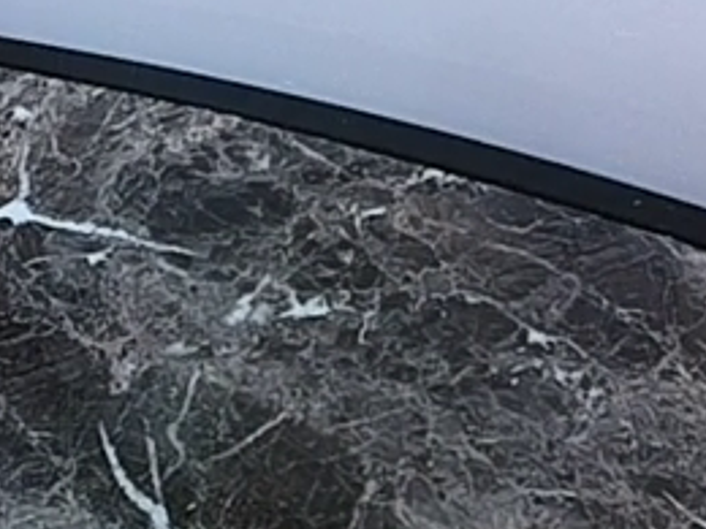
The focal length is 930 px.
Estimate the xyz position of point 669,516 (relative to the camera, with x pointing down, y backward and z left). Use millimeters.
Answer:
(92, -324, -118)

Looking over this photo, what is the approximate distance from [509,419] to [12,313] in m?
0.225

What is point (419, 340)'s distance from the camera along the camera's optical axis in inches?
14.78

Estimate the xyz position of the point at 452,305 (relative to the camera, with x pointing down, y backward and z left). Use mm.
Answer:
(17, -383, -41)

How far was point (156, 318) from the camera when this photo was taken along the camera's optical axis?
0.395 m

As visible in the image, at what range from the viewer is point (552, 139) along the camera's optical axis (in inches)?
16.66

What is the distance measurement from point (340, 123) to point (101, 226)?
12.5cm

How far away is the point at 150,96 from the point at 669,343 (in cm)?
28.2

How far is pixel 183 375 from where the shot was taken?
378 millimetres

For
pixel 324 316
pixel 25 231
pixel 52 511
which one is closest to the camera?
pixel 52 511

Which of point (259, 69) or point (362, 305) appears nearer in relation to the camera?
point (362, 305)

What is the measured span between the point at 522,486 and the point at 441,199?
13.6 cm

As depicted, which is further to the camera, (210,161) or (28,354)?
(210,161)

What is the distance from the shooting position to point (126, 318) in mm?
396

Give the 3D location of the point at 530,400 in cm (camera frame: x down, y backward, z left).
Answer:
(5.2, -35.6, -7.0)

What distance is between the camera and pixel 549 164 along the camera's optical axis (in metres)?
0.426

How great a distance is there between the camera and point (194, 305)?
39.6cm

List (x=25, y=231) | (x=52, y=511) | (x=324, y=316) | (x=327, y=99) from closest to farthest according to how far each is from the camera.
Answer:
(x=52, y=511), (x=324, y=316), (x=25, y=231), (x=327, y=99)

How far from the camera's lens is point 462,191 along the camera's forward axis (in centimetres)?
41.4

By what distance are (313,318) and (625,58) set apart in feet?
0.554

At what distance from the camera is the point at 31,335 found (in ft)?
1.305

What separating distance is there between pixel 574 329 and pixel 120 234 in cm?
20.7
